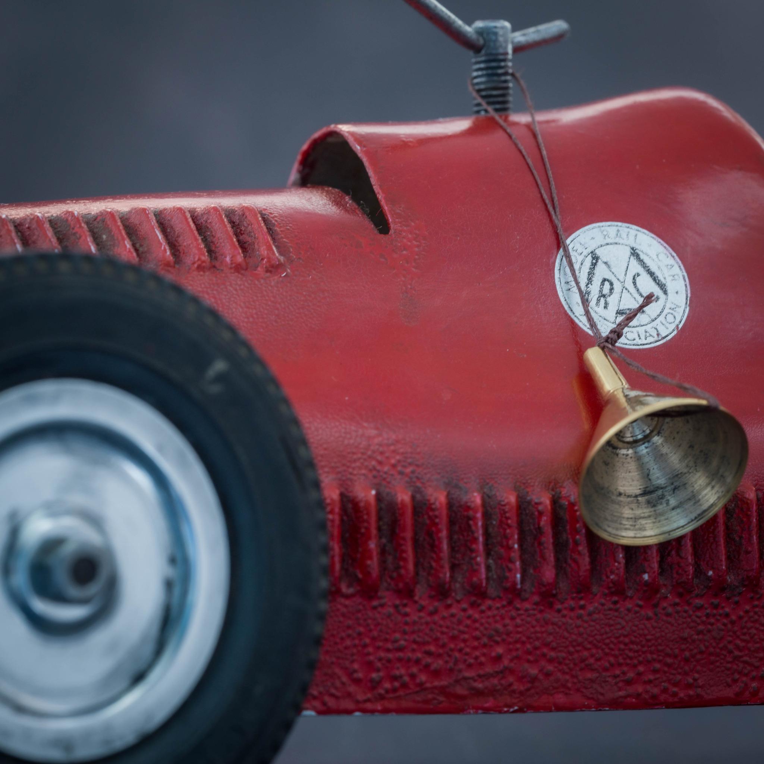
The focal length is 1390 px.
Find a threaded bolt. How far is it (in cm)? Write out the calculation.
Pixel: (493, 66)
Opposite edges: (493, 21), (493, 109)
Size in pixels = 109 − 21 = 88 px
Actual size ≈ 1.6 cm
Depth = focal length × actual size / size in pixels = 1390 × 1.6 / 88 = 25.3 cm
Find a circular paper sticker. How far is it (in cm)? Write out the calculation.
Pixel: (625, 283)
Opposite edges: (568, 244), (683, 321)
Size in pixels = √((683 − 568)² + (321 − 244)²) = 138 px
Actual size ≈ 2.1 cm
Depth = focal length × actual size / size in pixels = 1390 × 2.1 / 138 = 21.2 cm
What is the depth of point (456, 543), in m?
0.20
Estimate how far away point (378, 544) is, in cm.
19.2
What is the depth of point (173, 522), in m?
0.16
